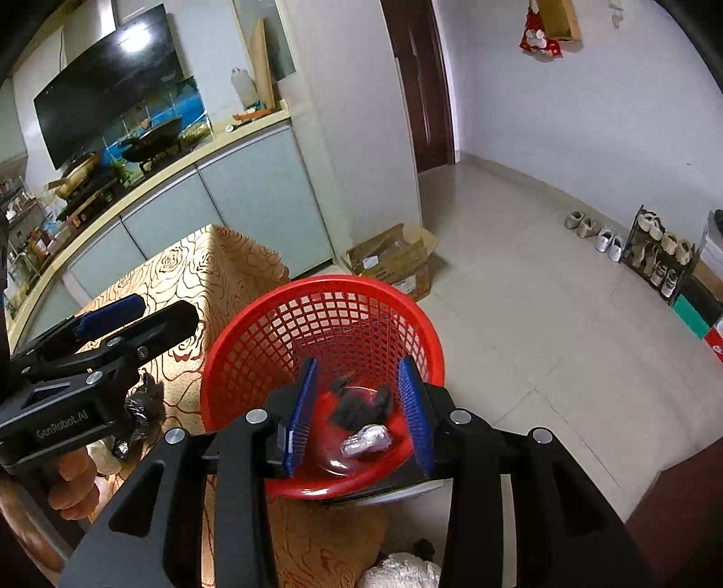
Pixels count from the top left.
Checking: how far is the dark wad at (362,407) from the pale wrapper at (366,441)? The Euclidean distance from the dark wad at (362,407) to the pale wrapper at (366,441) measures 74 mm.
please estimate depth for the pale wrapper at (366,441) The pale wrapper at (366,441) has a depth from the camera of 254 mm.
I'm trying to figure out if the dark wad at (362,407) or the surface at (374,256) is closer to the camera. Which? Between the dark wad at (362,407) and the surface at (374,256), the one closer to the camera is the dark wad at (362,407).
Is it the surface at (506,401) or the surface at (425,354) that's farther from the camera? Looking at the surface at (506,401) and the surface at (425,354), the one further back is the surface at (506,401).
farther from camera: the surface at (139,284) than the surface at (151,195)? No
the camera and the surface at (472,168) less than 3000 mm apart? Yes
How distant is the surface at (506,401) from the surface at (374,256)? The actual distance between the surface at (374,256) and the surface at (506,401) is close to 706 mm.
